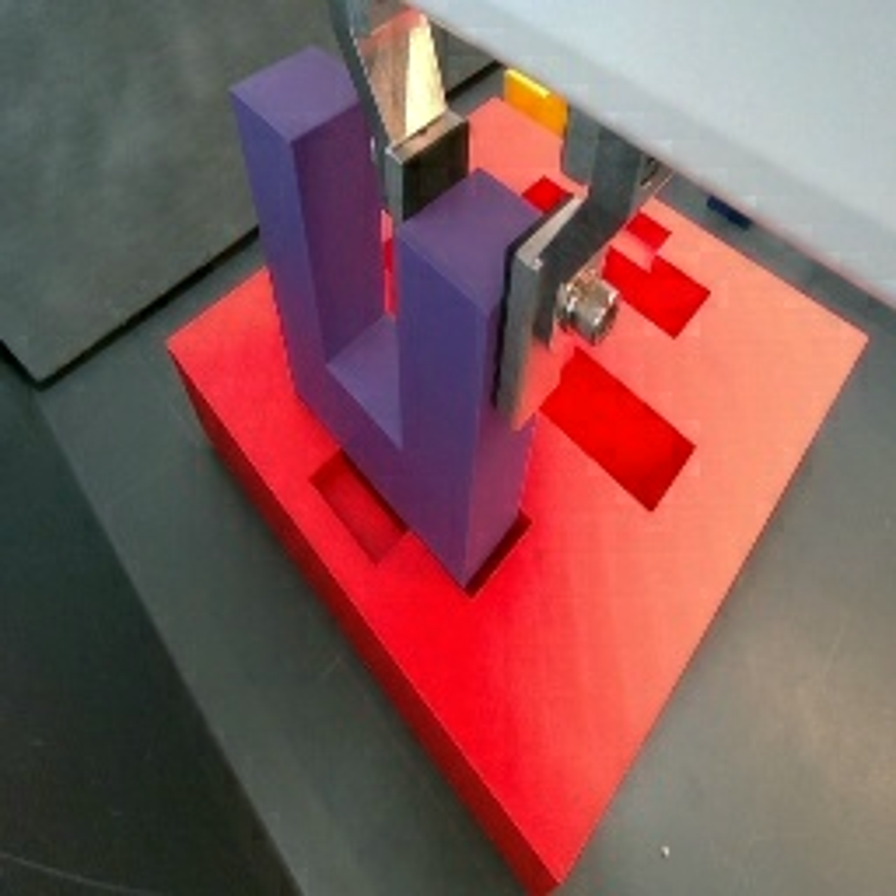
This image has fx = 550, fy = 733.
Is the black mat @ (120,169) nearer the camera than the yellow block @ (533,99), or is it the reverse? the black mat
